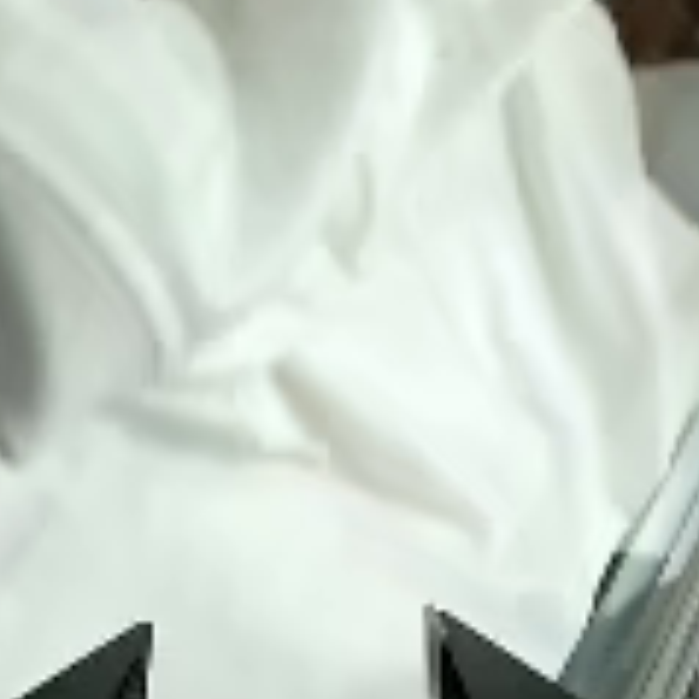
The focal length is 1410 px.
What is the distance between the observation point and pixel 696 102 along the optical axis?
734 mm

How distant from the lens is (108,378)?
32.6 cm

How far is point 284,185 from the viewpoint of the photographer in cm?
38.7

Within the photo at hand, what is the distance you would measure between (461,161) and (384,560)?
0.141m

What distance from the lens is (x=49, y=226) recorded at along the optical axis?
30.2cm

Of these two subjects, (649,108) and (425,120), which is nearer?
(425,120)

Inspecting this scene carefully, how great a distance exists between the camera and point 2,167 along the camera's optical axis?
0.290 metres

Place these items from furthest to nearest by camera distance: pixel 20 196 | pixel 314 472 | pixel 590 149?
pixel 590 149 → pixel 314 472 → pixel 20 196

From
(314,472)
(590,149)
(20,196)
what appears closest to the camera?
(20,196)

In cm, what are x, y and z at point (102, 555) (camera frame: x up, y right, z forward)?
(-4.9, -5.9, 33.4)

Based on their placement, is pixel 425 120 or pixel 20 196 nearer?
pixel 20 196

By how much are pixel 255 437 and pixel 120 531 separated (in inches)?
2.40

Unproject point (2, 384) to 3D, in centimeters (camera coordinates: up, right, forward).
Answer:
(-0.7, -7.4, 29.9)

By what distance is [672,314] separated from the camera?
70.9cm

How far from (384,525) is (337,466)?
0.039 metres

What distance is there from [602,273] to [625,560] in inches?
5.99

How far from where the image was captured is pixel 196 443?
1.198ft

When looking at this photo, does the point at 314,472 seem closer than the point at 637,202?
Yes

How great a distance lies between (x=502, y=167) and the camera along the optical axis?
0.525 meters

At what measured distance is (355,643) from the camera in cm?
44.6

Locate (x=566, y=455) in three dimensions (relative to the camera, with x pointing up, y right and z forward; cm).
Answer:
(-4.4, 9.1, 59.4)

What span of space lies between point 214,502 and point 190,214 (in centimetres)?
7.8

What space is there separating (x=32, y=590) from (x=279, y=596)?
0.107 meters
